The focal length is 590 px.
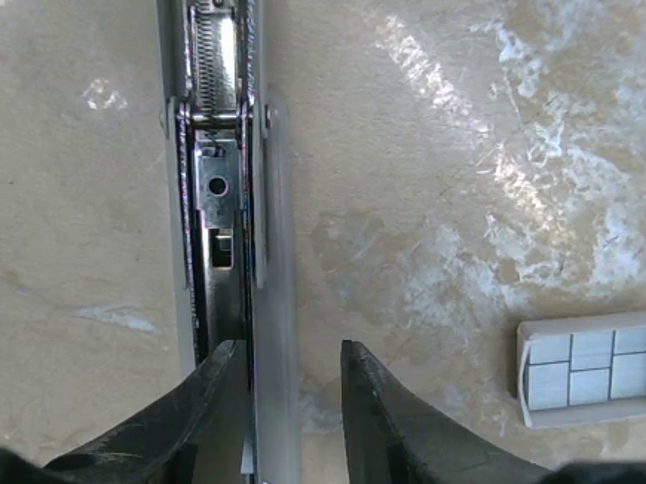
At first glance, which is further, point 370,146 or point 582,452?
point 582,452

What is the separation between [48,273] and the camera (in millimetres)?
171

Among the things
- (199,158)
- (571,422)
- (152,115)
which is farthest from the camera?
(571,422)

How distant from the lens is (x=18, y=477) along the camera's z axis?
0.04 meters

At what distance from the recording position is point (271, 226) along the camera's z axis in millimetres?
168

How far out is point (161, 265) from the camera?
0.17m

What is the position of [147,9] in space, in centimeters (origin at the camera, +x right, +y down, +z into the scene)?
(-4.5, -6.0, 15.2)

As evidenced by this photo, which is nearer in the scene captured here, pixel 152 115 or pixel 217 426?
pixel 217 426

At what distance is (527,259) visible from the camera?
173 mm

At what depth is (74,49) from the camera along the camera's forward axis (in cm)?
15.4

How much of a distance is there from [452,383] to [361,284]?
0.147 ft

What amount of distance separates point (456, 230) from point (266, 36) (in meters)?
0.07

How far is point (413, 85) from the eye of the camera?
0.523 ft

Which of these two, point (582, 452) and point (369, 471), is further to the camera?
point (582, 452)

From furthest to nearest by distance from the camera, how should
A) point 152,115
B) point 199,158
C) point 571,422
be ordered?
point 571,422
point 152,115
point 199,158

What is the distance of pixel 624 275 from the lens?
0.577 feet

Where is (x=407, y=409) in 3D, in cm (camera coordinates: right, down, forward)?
(1.4, 2.8, 9.5)

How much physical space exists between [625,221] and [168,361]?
0.14 metres

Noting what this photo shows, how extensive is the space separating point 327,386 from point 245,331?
46mm

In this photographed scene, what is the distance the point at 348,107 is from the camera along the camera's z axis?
160 millimetres

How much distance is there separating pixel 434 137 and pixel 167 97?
0.07 m

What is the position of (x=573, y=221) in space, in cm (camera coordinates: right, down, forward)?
(7.2, -0.6, 17.1)

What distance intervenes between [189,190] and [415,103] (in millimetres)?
65
